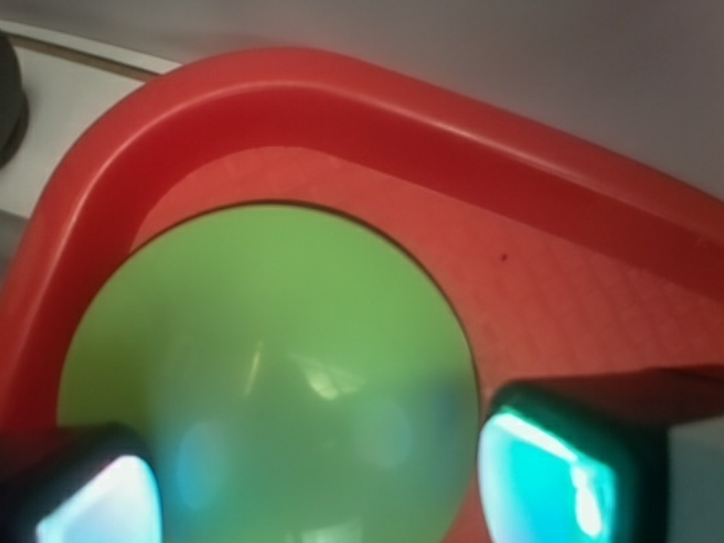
### closest to cam between the spot at pixel (327,531) and the spot at pixel (689,69)?
the spot at pixel (327,531)

### I want to know how far the green button at (276,378) is from the spot at pixel (689,69). A rough figure will do.
141 mm

### From where this photo was taken, how far away is the green button at (276,378)? A rough figure will do.
70 mm

### So how far is the spot at pixel (78,382) from the spot at pixel (36,115)? A rough figure will do.
88 mm

### What's the length of the vector from the spot at pixel (327,531) to the spot at pixel (260,188)? A rough figure will do.
79 mm

### If I'm looking through this camera, how far away is the spot at pixel (36,115)? A rough figure will do.
112 mm

